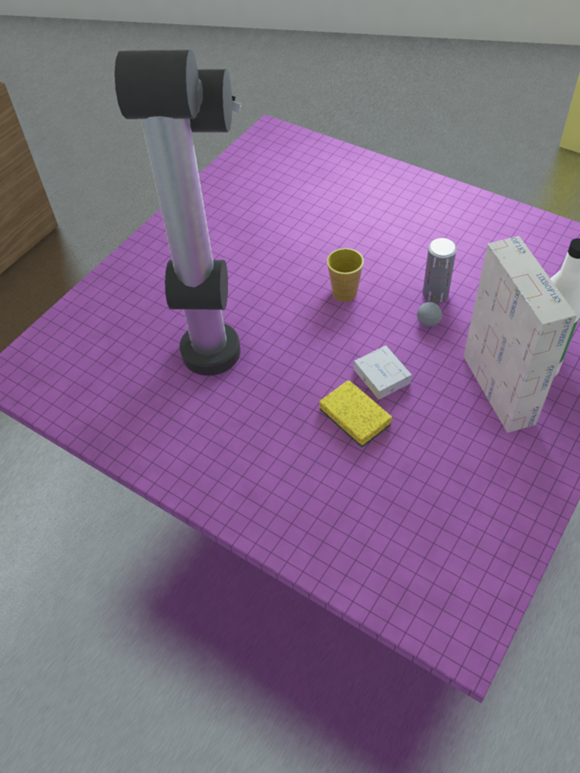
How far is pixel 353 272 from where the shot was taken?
1.477 metres

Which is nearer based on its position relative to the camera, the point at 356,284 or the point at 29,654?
the point at 356,284

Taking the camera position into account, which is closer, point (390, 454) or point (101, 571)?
point (390, 454)

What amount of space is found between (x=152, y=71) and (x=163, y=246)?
700 millimetres

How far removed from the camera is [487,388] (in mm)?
1378

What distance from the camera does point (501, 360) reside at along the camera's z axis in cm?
128.6

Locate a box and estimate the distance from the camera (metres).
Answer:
[516, 333], 1.204 metres

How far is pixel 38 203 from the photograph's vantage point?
2.568 metres

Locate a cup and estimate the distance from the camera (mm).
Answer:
(345, 281), 1494 mm

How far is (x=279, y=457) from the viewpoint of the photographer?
133.6cm

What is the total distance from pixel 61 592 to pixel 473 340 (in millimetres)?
1179

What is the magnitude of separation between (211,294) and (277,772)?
1027 mm

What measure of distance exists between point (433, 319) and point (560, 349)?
329mm

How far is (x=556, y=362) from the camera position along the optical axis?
3.964 feet

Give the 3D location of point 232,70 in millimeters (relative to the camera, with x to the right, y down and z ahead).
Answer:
(-248, -1356, 3257)

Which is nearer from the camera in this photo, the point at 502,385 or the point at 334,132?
the point at 502,385

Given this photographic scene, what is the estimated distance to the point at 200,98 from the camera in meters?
1.076

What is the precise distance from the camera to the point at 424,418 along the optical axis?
1370 mm

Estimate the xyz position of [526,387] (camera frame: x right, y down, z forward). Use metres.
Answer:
(0.387, 0.002, 1.241)
